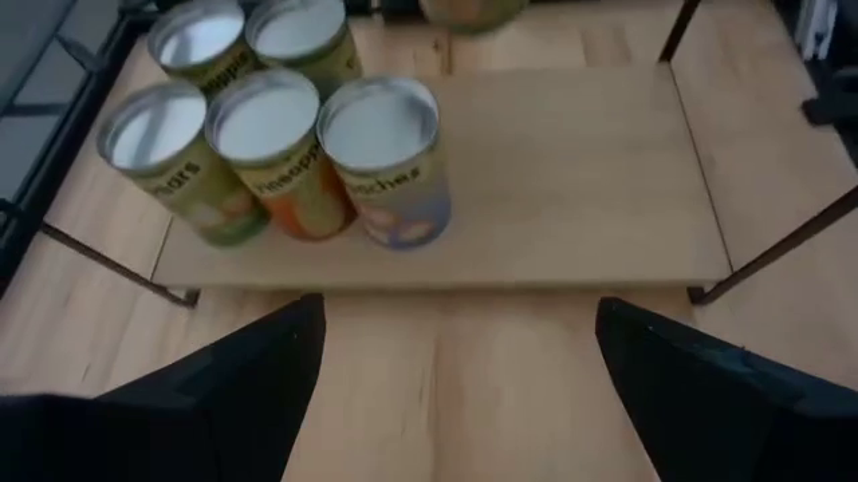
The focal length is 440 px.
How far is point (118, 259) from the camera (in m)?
0.384
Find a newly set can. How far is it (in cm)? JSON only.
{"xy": [260, 134], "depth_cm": 24.3}
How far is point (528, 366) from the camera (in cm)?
30.5
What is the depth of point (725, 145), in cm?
37.1
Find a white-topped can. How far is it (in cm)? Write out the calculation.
Position in the image: (299, 38)
Edges: (261, 59), (350, 35)
Size in the image = √((350 - 261)² + (59 - 35)²) = 92 px
Actual size ≈ 6.0 cm
Distance = focal length · actual size / size in the image = 440 · 6.0 / 92 = 28.7 cm
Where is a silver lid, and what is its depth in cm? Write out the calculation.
Position in the image: (377, 129)
Edges: (318, 134), (437, 110)
Size in the image = √((437 - 318)² + (134 - 110)²) = 121 px
Actual size ≈ 6.7 cm
Distance = focal length · actual size / size in the image = 440 · 6.7 / 121 = 24.4 cm
